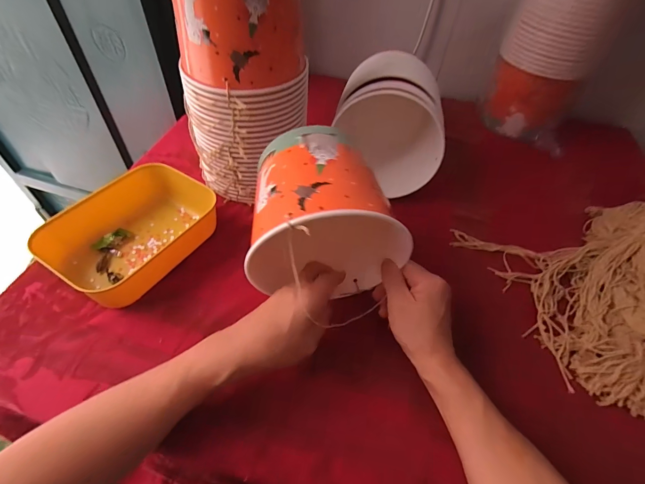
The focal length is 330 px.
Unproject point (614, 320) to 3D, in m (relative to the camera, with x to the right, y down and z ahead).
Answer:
(0.362, 0.098, 0.411)

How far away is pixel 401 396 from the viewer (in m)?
0.34

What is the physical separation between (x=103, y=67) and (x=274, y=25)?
52.8cm

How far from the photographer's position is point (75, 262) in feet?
1.37

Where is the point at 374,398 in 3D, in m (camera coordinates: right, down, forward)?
(0.054, 0.162, 0.343)

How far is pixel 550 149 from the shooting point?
2.104 feet

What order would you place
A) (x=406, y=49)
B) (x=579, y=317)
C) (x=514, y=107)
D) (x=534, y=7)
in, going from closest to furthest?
(x=579, y=317)
(x=534, y=7)
(x=514, y=107)
(x=406, y=49)

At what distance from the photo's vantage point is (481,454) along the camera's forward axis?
280mm

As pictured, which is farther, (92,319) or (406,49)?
(406,49)

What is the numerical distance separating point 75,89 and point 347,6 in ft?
2.00

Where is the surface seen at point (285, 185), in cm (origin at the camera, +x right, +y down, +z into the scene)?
(-3.5, -5.2, 30.6)

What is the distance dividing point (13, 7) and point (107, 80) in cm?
19.2

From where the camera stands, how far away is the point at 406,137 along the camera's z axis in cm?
56.9

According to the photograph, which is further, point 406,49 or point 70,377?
point 406,49

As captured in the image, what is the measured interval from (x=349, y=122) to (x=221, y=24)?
28.1 centimetres

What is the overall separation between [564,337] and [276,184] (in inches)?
14.80

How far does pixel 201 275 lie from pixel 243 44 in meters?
0.27

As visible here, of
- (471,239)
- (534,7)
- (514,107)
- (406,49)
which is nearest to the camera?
(471,239)

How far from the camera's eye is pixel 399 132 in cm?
56.8

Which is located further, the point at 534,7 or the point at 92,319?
the point at 534,7

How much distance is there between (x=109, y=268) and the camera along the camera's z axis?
42.0cm

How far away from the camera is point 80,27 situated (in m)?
0.62

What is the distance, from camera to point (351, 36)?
722 millimetres
